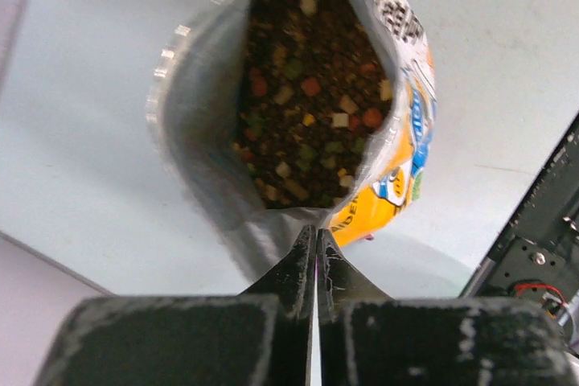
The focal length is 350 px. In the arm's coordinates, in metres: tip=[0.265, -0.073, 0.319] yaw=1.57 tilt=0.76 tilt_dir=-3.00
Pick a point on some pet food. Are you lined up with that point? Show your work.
Pet food: at (316, 104)
Where the gripper would land, going straight down: (343, 188)
Error right in the picture ~ -0.023 m
Error up in the picture ~ 0.074 m
Picture right, in the arm's axes = (cos(yaw), sin(yaw)) = (cos(1.57), sin(1.57)) = (0.001, 1.000)
Picture up, in the arm's axes = (-sin(yaw), cos(yaw)) = (-1.000, 0.001)
Move = error right * picture right + error up * picture up = -0.023 * (0.001, 1.000) + 0.074 * (-1.000, 0.001) = (-0.074, -0.023) m
New position = tip + move = (0.265, -0.073) + (-0.074, -0.023) = (0.191, -0.096) m
Distance to move = sqrt((-0.074)**2 + (-0.023)**2) = 0.077 m
Lined up (within 0.02 m)? 0.077 >= 0.02, so no
